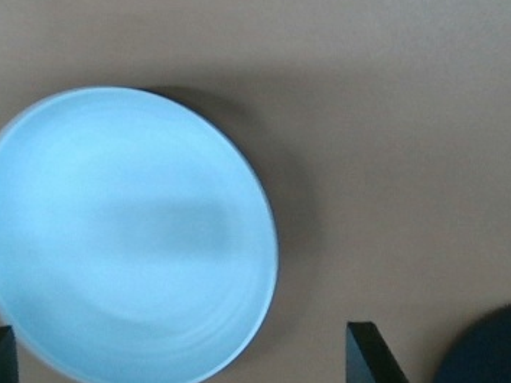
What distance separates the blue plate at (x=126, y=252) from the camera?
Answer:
0.370 meters
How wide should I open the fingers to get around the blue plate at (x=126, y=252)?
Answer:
0.200 meters
